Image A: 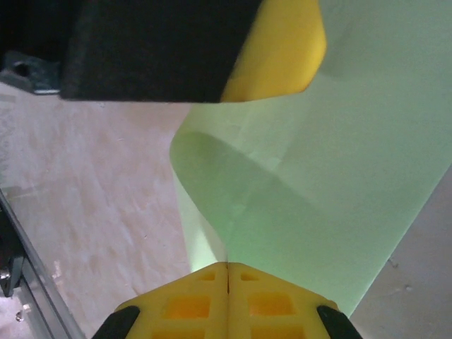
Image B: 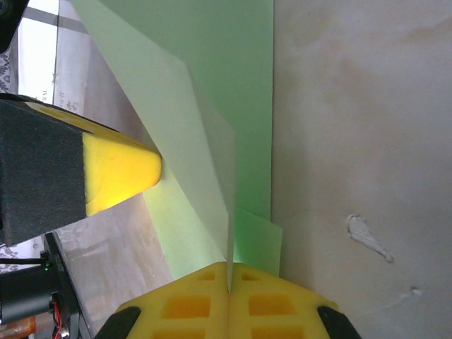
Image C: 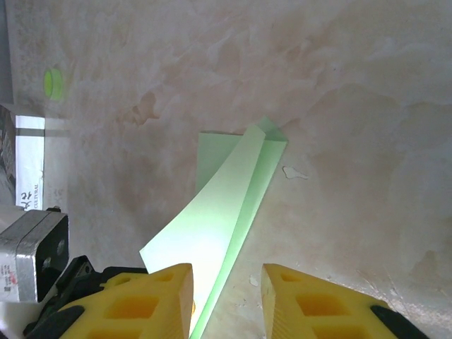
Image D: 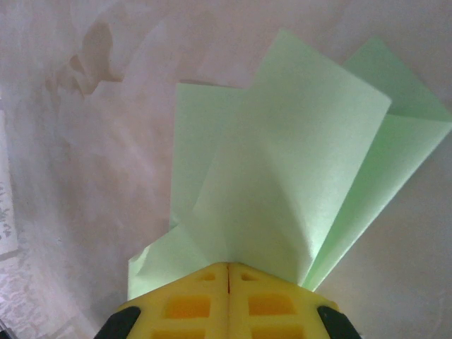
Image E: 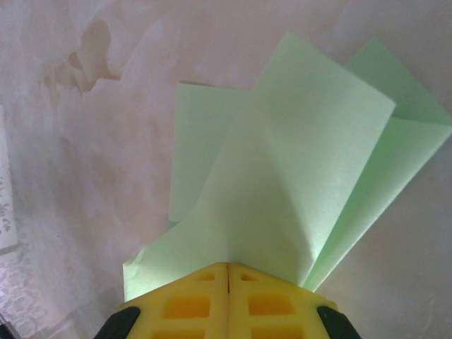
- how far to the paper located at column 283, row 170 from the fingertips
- 43mm
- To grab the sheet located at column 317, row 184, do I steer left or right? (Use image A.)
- right
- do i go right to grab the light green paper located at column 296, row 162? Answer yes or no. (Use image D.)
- yes
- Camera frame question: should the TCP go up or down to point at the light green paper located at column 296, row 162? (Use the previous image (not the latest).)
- up
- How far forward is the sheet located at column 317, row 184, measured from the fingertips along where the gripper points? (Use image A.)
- 21mm
